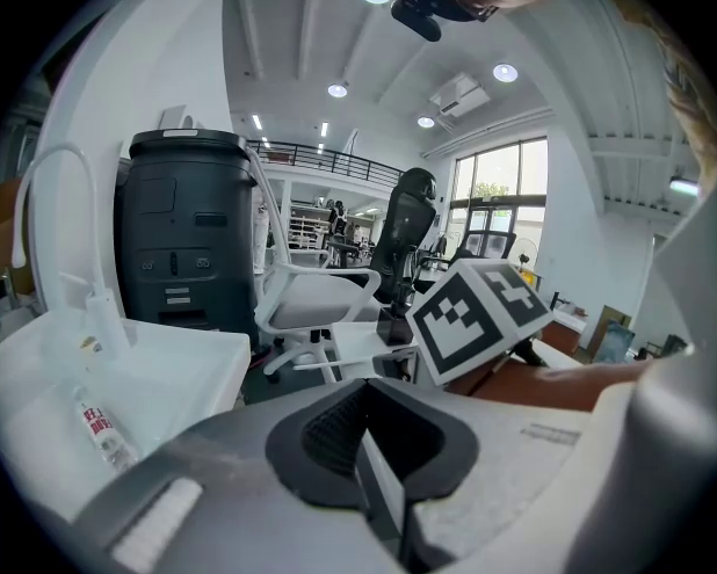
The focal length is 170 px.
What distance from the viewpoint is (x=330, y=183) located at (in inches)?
194.13

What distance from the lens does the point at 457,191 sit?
15.425 ft

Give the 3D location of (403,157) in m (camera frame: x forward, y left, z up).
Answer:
(4.946, -1.468, 4.322)

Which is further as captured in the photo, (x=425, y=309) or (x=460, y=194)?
(x=460, y=194)

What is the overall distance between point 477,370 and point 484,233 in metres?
1.52

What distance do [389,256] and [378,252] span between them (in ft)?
0.28

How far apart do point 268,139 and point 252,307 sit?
631.7 cm

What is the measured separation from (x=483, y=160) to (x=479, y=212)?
5.235 ft

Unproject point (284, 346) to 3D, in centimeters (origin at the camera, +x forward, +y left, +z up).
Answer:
(95.0, 43.1, -34.6)

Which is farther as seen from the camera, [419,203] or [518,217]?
[518,217]

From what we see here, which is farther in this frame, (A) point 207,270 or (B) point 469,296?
(A) point 207,270

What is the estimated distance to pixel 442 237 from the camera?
5.05 metres

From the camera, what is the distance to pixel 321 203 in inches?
213.65

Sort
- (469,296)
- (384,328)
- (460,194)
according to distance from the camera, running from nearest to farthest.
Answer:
1. (469,296)
2. (384,328)
3. (460,194)

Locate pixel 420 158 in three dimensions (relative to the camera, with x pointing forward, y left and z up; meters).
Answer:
(5.002, -2.098, 4.402)

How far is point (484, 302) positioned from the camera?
9.0 cm

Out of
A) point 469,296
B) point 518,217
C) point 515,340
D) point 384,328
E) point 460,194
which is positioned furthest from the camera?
point 460,194

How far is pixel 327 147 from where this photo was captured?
4686 mm

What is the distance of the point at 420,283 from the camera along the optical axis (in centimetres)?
123.8

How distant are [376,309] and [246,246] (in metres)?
0.60

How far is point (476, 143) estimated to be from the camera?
348.7 cm

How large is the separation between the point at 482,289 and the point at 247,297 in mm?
818

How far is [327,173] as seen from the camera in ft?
15.66
